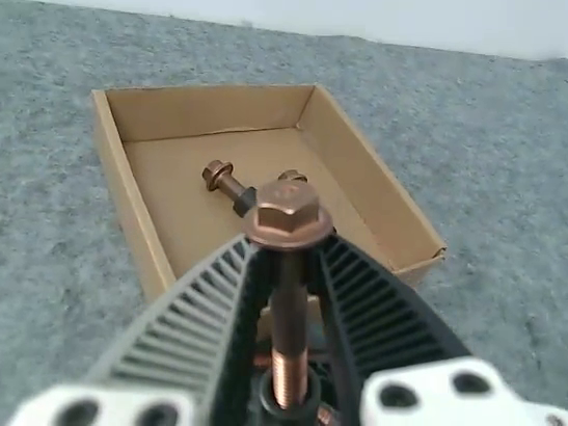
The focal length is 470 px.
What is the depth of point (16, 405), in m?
0.166
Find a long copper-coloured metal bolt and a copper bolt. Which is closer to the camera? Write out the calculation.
Long copper-coloured metal bolt: pixel (289, 222), depth ≈ 11.3 cm
Copper bolt: pixel (218, 177), depth ≈ 27.0 cm
Compare the depths: 11.3 < 27.0
Closer: long copper-coloured metal bolt
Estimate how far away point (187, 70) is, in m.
0.341
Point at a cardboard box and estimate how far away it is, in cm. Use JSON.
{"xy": [158, 135], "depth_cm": 28.5}
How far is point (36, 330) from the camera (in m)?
0.186
